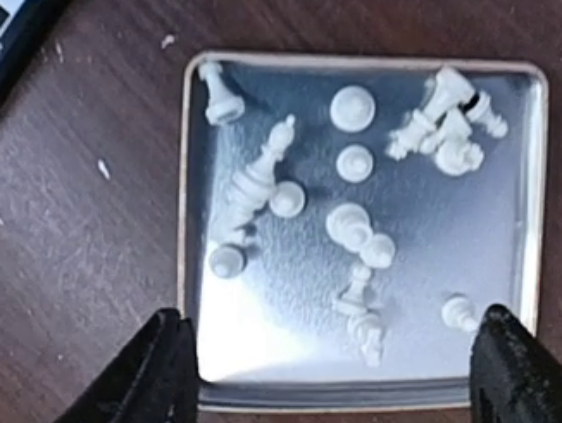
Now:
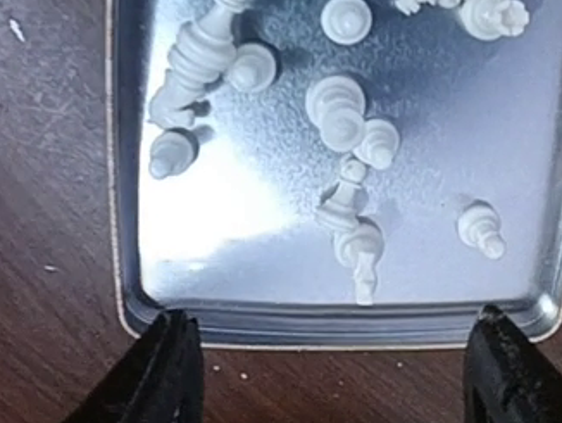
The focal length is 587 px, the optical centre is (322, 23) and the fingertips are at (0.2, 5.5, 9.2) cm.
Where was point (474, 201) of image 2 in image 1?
[453, 293]
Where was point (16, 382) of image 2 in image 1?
out of view
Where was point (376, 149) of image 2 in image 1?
[379, 254]
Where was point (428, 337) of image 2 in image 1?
[424, 401]
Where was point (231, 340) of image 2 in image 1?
[266, 407]
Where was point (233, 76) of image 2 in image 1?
[274, 205]
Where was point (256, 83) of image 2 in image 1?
[290, 210]
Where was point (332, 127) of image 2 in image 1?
[347, 235]
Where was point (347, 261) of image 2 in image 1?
[359, 340]
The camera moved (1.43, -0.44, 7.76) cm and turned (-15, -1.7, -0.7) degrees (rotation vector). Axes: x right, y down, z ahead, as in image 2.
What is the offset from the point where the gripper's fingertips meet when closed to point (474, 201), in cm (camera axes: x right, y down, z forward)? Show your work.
Match in image 1: (453, 293)
Lens distortion: too large to triangulate
Estimated depth ≈ 20.1 cm
Right of the camera ≈ 5.5 cm
Down from the camera ≈ 6.4 cm
From the fingertips = (right, down, depth) - fingertips = (5.5, 6.4, 20.1) - (0.2, 5.5, 9.2) = (5.3, 0.9, 10.9) cm
Would closing now pinch that exact spot? no
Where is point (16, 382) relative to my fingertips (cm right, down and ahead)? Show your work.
Match in image 1: out of view, so can't triangulate
Estimated depth ≈ 20.6 cm
Right of the camera ≈ -13.9 cm
Down from the camera ≈ 16.3 cm
From the fingertips = (right, down, depth) - fingertips = (-13.9, 16.3, 20.6) - (0.2, 5.5, 9.2) = (-14.1, 10.8, 11.4) cm
Would closing now pinch that exact spot? no
